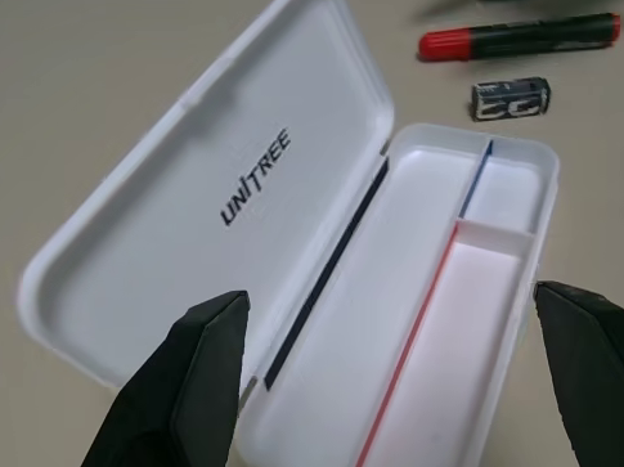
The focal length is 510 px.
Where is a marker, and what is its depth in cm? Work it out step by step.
Pixel: (597, 30)
Edge pixels: (420, 50), (620, 28)
Size in pixels = sqrt((620 - 420)^2 + (50 - 28)^2) = 201 px
True size ≈ 12.4 cm
Distance = focal length * true size / size in pixels = 510 * 12.4 / 201 = 31.5 cm
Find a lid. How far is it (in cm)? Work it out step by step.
Pixel: (237, 194)
Edge pixels: (151, 130), (314, 278)
Size in pixels = sqrt((314 - 151)^2 + (278 - 130)^2) = 220 px
True size ≈ 8.9 cm
Distance = focal length * true size / size in pixels = 510 * 8.9 / 220 = 20.6 cm
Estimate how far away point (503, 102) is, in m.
0.287
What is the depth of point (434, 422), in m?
0.192
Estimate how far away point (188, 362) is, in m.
0.090
